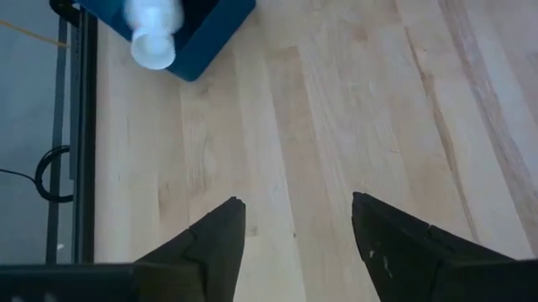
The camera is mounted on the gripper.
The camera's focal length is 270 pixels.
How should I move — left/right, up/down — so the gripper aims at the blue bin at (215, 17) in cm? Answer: left by 8.6, then up by 10.4
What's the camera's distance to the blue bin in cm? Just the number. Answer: 36.4
